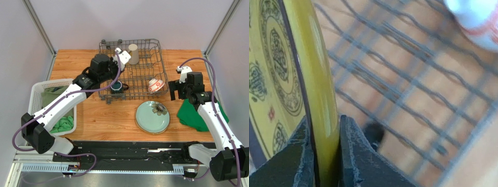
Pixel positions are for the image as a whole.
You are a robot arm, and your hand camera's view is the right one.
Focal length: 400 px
**Question:** Please estimate how far the rack located at <490, 93> lies from point <426, 178>. Give it in centimeters. Round it. Reply in plain English.
**Answer:** Approximately 11 cm.

**Question:** Point <495, 179> from point <357, 47>, distance (centimeters)? Round it. Reply in plain English.
**Answer:** Somewhere around 21 cm.

**Question:** Camera distance of the rack located at <490, 93> (centimeters)? Round it. Reply in plain English.
**Answer:** Roughly 43 cm from the viewpoint.

**Question:** What is the Euclidean distance between point <435, 164> and point <409, 86> (centimeters)? Round it. Reply in plain English.
**Answer:** Roughly 9 cm in a straight line.

